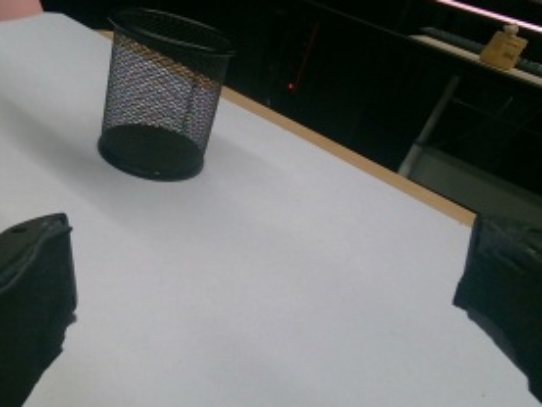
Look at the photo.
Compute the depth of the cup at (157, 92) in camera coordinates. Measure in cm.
26.9
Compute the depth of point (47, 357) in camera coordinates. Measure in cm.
7.3
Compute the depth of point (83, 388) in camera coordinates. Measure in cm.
15.8
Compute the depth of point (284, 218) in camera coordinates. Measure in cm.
31.5
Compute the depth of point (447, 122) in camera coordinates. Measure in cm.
164.6
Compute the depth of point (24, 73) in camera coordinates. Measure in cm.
38.4
